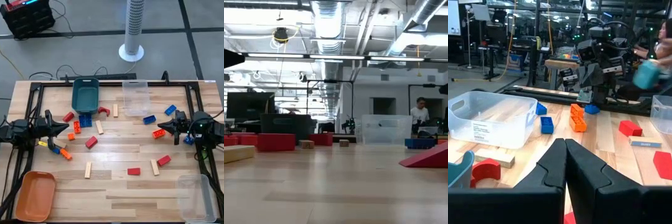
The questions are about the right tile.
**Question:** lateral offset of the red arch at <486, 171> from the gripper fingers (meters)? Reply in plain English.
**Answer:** The TCP must translate sideways to align with the red arch at <486, 171>, by 0.107 meters to the left.

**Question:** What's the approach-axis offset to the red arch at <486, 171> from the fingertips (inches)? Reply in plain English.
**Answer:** The along-axis distance from the fingertips to the red arch at <486, 171> works out to 7.2 inches.

